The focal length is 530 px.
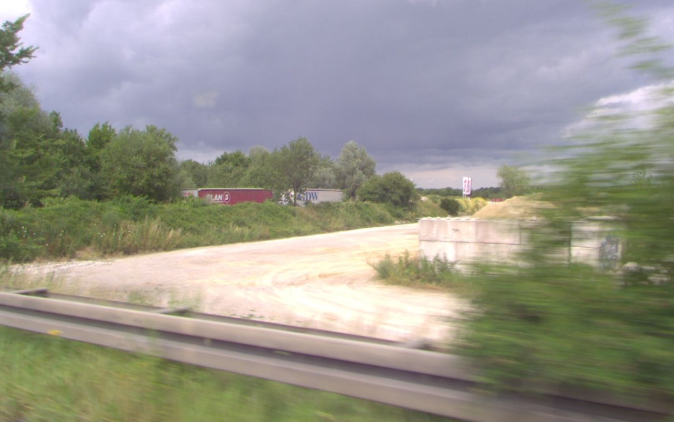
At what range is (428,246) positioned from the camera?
2091 centimetres

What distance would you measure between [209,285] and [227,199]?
4119 cm

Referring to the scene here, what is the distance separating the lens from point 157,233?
39.7 meters

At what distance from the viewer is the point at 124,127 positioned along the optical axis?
49.6m

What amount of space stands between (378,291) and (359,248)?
18301 mm

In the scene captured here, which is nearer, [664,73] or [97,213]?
[664,73]

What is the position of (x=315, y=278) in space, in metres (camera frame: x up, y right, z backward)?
(-2.82, -0.91, -22.96)

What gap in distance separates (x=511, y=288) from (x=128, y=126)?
4187 cm

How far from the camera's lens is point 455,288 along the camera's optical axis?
765 inches

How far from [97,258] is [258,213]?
1921cm

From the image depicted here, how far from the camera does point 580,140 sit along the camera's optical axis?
2098mm

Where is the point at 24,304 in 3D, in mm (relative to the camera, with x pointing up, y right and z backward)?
(-781, -2709, -4572)

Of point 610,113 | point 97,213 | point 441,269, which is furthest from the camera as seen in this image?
point 97,213

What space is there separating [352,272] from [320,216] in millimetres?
36370

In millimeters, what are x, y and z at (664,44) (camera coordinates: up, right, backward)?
(697, 1419, -2312)

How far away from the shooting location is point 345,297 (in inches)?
704

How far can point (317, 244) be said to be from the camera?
41795 mm

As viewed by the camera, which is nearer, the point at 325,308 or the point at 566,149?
the point at 566,149

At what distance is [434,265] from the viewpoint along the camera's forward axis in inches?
812

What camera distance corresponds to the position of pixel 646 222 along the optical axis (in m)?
2.43

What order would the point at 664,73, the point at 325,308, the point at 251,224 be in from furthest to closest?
1. the point at 251,224
2. the point at 325,308
3. the point at 664,73

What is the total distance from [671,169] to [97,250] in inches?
1476

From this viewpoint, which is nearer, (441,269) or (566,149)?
(566,149)
